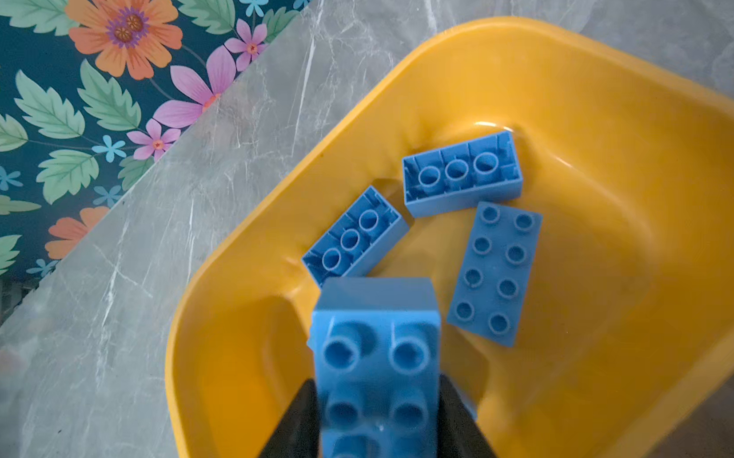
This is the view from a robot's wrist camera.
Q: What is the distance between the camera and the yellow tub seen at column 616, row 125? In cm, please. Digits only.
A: 13.2
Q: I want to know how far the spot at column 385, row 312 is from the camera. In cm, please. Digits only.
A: 7.2
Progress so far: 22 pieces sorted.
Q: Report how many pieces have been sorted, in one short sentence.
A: 22 pieces have been sorted.
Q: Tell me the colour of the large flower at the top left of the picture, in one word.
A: Orange
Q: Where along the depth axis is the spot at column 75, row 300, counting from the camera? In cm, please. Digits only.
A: 31.2
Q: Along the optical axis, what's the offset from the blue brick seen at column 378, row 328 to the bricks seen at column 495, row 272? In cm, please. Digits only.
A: 7.6
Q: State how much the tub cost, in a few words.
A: Can't tell from the photo.
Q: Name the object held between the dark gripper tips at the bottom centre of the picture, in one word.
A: Brick
